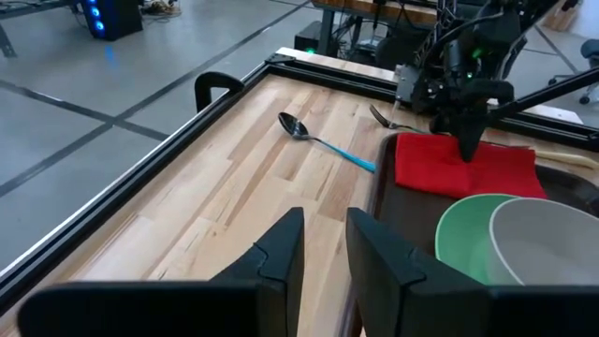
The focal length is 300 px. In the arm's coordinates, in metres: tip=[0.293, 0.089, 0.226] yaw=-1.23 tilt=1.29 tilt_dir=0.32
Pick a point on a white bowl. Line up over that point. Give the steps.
White bowl: at (544, 253)
Where the gripper would land: below the picture
Gap right in the picture ≈ 0.306 m
Gap up in the picture ≈ 0.164 m
Picture right, in the arm's axes = (cos(yaw), sin(yaw)) = (cos(-1.23), sin(-1.23)) = (0.334, -0.942)
Picture up, in the arm's axes = (-sin(yaw), cos(yaw)) = (0.942, 0.334)
Move = gap right × picture right + gap up × picture up = 0.306 × (0.334, -0.942) + 0.164 × (0.942, 0.334) = (0.257, -0.233) m
Goal = tip + move = (0.293, 0.089) + (0.257, -0.233) = (0.550, -0.144) m
Distance to move = √(0.257² + (-0.233)²) = 0.347 m
Already lined up (within 0.02 m)? 0.347 ≥ 0.02, so no
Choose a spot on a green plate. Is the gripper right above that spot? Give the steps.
Green plate: at (462, 241)
Where the gripper would land: below the picture
Gap right in the picture ≈ 0.209 m
Gap up in the picture ≈ 0.179 m
Picture right, in the arm's axes = (cos(yaw), sin(yaw)) = (cos(-1.23), sin(-1.23)) = (0.334, -0.942)
Picture up, in the arm's axes = (-sin(yaw), cos(yaw)) = (0.942, 0.334)
Move = gap right × picture right + gap up × picture up = 0.209 × (0.334, -0.942) + 0.179 × (0.942, 0.334) = (0.238, -0.137) m
Goal = tip + move = (0.293, 0.089) + (0.238, -0.137) = (0.531, -0.048) m
Distance to move = √(0.238² + (-0.137)²) = 0.275 m
Lined up (within 0.02 m)? 0.275 ≥ 0.02, so no
